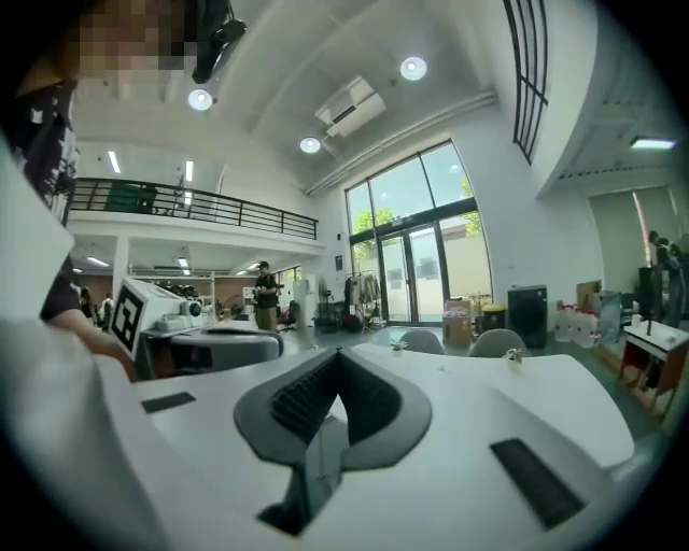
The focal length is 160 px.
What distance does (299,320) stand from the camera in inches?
225.01

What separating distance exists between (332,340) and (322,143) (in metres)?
5.373

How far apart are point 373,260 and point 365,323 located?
182.0cm

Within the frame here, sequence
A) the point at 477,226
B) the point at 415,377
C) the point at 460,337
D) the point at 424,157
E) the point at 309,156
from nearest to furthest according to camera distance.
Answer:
the point at 415,377
the point at 460,337
the point at 477,226
the point at 424,157
the point at 309,156

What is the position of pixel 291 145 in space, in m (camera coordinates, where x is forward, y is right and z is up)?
(4.249, -1.579, 3.878)

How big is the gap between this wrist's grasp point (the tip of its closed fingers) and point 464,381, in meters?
0.706

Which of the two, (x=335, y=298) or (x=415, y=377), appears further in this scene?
(x=335, y=298)

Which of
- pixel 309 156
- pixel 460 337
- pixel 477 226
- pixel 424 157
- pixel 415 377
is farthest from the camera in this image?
pixel 309 156

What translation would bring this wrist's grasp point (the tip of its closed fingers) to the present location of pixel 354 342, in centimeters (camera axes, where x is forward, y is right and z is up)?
(321.0, 28.8, -153.0)

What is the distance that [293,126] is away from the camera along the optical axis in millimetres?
3564

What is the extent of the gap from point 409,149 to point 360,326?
506.6 centimetres

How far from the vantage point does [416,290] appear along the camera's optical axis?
152.91 inches

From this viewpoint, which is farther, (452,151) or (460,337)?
(452,151)

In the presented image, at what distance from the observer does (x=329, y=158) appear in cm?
503.5

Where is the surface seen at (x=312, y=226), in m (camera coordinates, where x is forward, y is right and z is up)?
(5.921, -1.084, 1.611)

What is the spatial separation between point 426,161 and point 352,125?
221.9 cm

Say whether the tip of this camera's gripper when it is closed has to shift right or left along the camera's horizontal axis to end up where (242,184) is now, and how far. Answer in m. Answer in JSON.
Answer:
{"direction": "left", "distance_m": 3.036}

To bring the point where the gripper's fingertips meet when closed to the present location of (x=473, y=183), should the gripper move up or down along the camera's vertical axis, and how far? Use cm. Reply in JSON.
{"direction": "up", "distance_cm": 193.9}

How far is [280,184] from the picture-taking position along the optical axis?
16.917 feet

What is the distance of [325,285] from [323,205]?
9.875 feet

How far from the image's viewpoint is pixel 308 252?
5.321 meters

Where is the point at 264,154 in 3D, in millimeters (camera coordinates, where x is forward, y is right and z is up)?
(4250, -2462, 3668)

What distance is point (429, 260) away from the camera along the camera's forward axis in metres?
3.687

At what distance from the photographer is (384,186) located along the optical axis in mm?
4541

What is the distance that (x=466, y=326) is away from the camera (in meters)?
2.343

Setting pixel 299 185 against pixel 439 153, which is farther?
pixel 299 185

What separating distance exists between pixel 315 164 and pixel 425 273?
16.909ft
